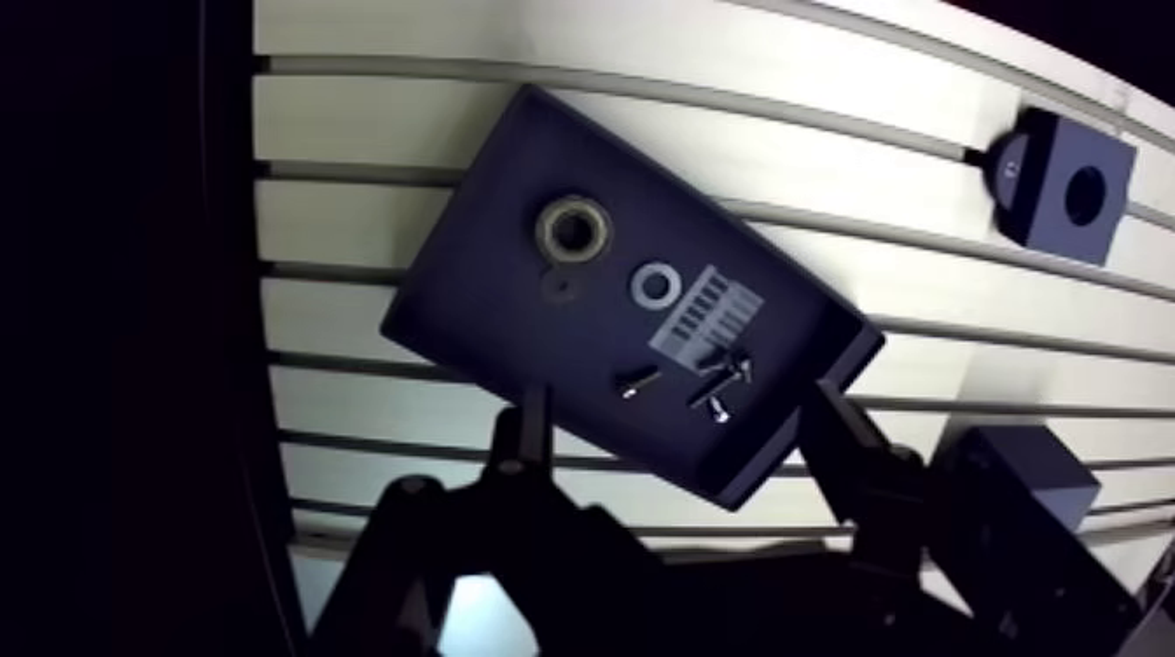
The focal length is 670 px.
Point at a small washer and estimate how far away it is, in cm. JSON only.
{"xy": [660, 282], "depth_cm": 31.1}
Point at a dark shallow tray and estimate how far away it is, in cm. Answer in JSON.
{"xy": [523, 210], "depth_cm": 29.5}
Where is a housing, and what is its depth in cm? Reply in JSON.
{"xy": [1062, 182], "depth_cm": 27.4}
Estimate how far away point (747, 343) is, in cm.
32.8
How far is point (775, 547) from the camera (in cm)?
40.7
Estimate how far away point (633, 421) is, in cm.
34.3
